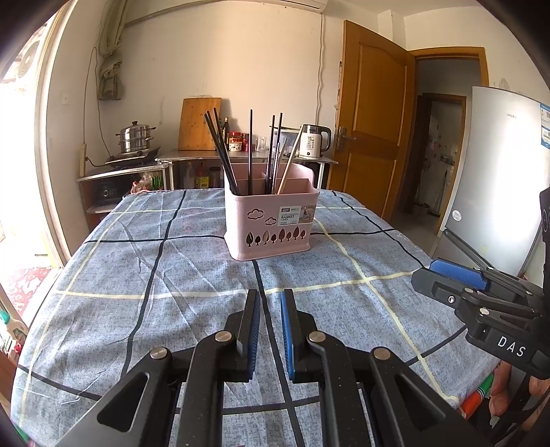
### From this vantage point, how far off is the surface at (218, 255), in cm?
34.8cm.

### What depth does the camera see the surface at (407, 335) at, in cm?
21.8cm.

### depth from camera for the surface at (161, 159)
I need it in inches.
43.4in.

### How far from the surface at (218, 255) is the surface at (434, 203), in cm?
415.6cm.

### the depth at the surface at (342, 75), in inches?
44.3in.

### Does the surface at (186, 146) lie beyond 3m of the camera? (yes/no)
No.

